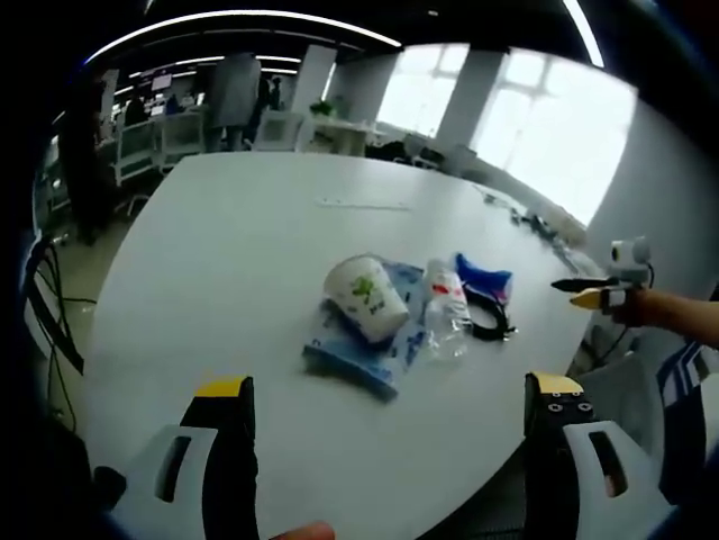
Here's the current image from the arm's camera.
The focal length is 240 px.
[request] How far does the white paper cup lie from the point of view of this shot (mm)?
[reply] 242
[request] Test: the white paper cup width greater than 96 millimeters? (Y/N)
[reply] N.
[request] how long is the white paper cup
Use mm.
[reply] 93
